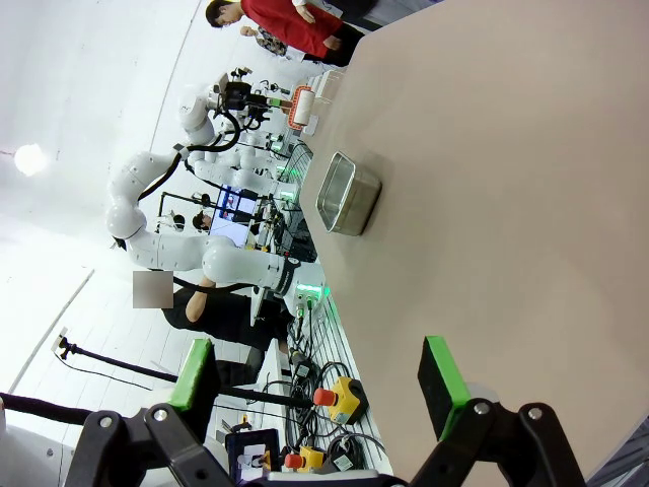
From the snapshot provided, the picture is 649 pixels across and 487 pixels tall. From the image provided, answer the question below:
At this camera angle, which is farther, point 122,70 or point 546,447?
point 122,70

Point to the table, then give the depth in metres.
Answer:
(507, 203), 0.313 metres

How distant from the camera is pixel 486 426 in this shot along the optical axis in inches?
3.38

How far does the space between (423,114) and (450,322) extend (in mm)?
334

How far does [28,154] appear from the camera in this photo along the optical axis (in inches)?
135.85

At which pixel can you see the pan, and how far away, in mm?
(347, 194), 583 mm

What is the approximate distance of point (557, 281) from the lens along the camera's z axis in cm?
23.9

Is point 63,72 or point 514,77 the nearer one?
point 514,77

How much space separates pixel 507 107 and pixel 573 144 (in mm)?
114

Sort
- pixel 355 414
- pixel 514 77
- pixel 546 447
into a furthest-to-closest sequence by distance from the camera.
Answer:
1. pixel 355 414
2. pixel 514 77
3. pixel 546 447

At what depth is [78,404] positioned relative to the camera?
2.344m

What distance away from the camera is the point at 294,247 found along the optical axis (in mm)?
2332

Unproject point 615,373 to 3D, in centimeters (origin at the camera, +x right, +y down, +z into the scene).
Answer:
(18.2, 7.8, 17.0)

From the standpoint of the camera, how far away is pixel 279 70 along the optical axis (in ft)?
14.874

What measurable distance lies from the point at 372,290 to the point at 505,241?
258mm

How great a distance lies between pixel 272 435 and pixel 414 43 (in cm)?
115.7

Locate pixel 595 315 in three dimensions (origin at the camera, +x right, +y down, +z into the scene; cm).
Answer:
(18.2, 4.4, 19.8)

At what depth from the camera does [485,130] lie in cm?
36.9

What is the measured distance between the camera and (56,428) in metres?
2.012
